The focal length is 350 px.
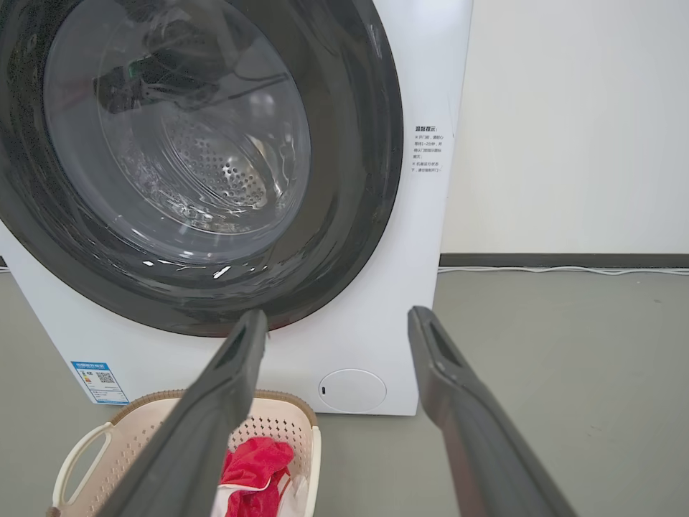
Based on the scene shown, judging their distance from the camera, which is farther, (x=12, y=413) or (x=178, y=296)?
(x=12, y=413)

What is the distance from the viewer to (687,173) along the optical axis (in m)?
0.911

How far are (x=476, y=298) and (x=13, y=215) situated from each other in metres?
0.926

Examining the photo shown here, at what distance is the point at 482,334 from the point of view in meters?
0.809

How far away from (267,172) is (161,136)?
13.8 cm

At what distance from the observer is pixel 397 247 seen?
453 mm

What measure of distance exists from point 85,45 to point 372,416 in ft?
2.179

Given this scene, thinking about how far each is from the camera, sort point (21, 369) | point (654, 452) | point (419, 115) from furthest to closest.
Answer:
point (21, 369), point (654, 452), point (419, 115)

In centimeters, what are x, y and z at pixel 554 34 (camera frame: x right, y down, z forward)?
(44.4, -47.3, 78.1)

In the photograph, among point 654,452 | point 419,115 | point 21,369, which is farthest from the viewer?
point 21,369

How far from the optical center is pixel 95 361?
0.572 meters

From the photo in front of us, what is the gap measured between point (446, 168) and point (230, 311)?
332mm

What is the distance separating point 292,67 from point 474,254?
2.732ft

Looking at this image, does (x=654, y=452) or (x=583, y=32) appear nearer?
(x=654, y=452)

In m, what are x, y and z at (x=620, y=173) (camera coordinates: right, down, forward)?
(0.705, -0.217, 0.927)

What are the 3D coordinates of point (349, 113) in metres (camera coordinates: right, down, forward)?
(0.005, -0.149, 0.377)

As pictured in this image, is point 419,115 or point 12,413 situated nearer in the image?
point 419,115

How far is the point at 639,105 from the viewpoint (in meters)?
0.844

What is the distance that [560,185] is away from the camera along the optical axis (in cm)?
94.7

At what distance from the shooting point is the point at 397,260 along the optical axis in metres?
0.462

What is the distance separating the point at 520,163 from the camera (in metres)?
0.924

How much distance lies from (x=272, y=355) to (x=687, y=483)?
2.150 feet

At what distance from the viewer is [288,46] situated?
1.180 ft
